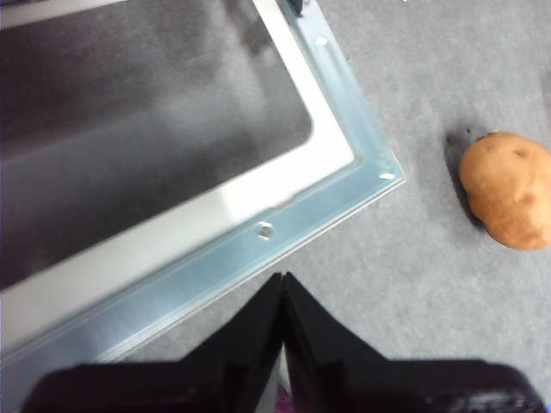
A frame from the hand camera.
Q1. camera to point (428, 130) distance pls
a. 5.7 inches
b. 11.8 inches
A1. b. 11.8 inches

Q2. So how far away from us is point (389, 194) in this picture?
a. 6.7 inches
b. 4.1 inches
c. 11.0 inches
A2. c. 11.0 inches

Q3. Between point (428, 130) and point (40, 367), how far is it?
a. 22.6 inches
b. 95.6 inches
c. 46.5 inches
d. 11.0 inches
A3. d. 11.0 inches

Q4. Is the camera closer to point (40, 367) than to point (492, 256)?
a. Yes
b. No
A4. a. Yes

